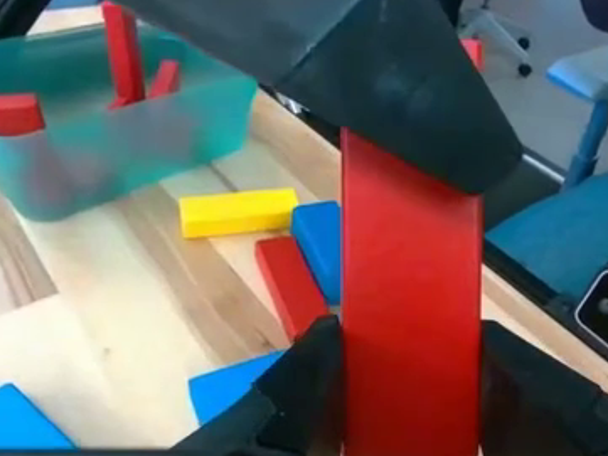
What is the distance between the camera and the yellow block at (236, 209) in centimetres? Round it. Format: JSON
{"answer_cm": 36}
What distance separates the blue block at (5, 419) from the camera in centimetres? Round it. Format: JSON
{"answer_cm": 24}
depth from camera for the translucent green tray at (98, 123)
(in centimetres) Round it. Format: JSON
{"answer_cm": 33}
